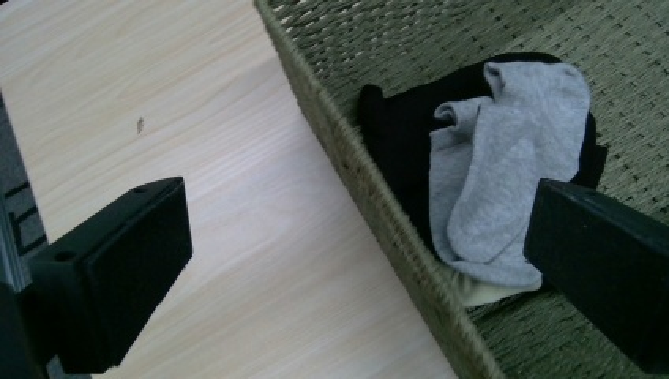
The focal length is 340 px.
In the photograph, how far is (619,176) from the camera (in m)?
0.251

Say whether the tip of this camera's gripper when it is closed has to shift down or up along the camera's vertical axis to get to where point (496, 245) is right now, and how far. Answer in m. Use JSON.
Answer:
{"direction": "down", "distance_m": 0.034}

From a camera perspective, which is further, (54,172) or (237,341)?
(54,172)

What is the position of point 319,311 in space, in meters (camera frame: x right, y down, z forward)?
(-0.011, 0.091, 0.254)

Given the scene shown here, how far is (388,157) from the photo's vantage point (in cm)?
25.3

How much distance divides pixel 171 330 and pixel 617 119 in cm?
38.2

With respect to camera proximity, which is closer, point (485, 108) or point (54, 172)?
point (485, 108)

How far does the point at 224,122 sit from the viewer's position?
0.301m

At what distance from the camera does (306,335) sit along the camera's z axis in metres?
0.251

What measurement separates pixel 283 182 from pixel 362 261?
0.295 ft

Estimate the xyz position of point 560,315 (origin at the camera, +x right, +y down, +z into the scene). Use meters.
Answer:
(0.154, 0.085, 0.231)

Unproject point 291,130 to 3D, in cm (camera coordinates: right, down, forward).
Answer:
(-3.7, -5.1, 29.3)

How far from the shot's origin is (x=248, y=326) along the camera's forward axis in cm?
25.7

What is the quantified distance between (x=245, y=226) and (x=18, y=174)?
48.56 inches

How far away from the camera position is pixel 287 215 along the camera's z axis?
27.4cm

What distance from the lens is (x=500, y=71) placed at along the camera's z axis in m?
0.225

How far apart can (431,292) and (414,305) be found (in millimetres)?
97

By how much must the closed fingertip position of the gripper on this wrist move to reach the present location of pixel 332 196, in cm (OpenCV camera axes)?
(-1.2, 0.3, 16.3)

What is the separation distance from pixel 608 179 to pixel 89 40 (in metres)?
0.478

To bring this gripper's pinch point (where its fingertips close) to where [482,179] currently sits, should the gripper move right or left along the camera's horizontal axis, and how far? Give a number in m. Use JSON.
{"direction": "right", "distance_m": 0.087}

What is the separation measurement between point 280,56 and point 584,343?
27.3 centimetres

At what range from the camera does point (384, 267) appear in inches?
10.13

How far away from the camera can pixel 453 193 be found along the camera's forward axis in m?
0.227

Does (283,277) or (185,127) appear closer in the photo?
(283,277)

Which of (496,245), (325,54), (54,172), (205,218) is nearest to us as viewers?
(496,245)

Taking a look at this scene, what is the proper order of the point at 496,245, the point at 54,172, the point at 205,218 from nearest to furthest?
the point at 496,245 < the point at 205,218 < the point at 54,172

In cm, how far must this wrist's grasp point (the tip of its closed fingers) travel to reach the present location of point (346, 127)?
5.8
